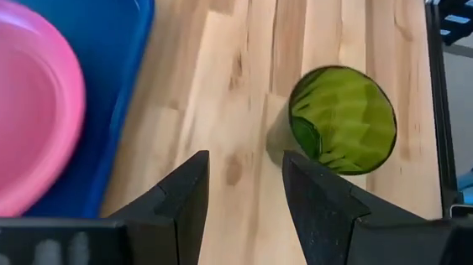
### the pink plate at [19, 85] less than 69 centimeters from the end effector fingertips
yes

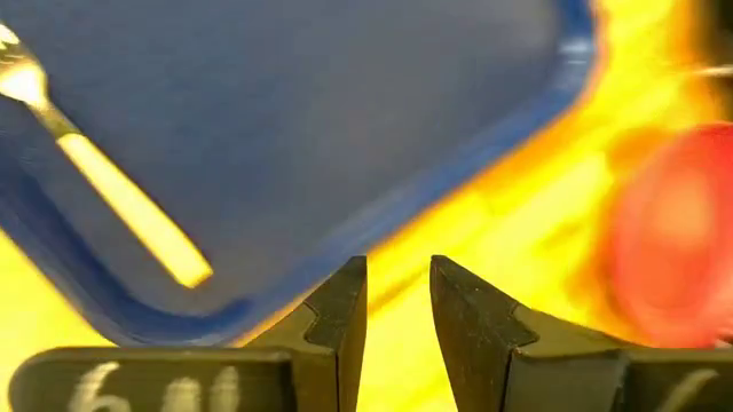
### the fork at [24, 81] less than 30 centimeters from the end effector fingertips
yes

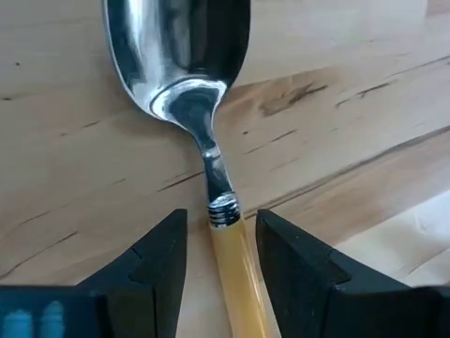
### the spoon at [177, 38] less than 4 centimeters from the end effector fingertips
no

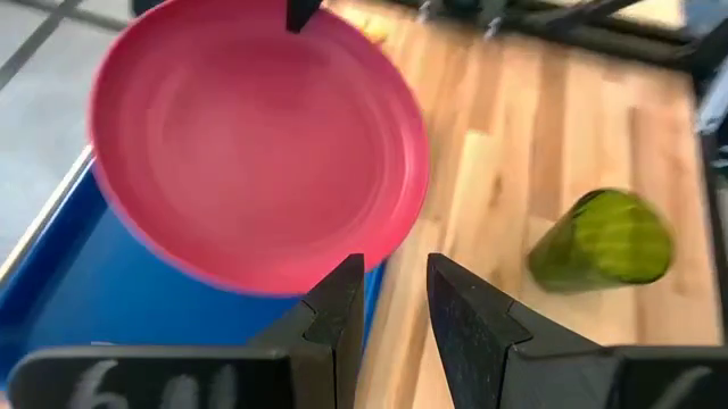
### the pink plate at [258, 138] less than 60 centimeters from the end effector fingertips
yes

